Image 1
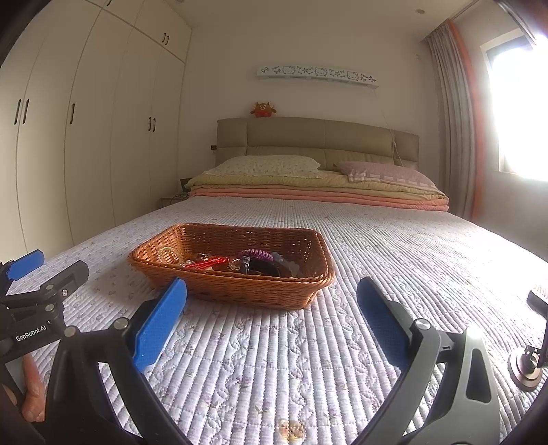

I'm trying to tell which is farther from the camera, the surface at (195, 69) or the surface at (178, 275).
surface at (195, 69)
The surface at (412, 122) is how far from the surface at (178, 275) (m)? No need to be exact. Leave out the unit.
2.3
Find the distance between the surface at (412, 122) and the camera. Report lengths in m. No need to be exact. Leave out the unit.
1.6
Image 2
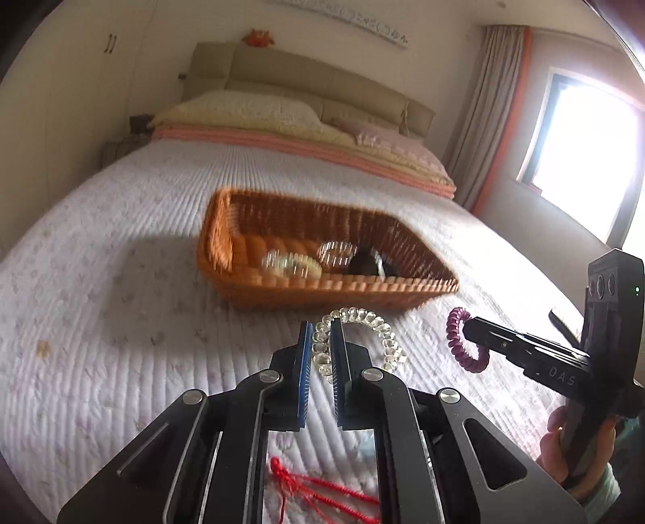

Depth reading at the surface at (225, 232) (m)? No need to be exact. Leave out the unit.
0.3
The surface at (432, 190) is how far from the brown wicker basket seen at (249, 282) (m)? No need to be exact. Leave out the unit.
1.5
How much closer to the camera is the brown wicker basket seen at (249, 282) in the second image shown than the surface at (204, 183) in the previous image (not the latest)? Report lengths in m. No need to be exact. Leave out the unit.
1.1
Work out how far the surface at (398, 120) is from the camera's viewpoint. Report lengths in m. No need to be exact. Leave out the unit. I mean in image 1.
1.7
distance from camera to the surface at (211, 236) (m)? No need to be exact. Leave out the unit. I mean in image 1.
0.4
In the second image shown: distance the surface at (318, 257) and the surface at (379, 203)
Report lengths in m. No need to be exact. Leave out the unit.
0.5
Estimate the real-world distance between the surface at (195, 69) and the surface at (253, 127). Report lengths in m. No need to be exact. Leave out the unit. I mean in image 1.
1.1
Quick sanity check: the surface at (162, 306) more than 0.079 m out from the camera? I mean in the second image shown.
Yes.
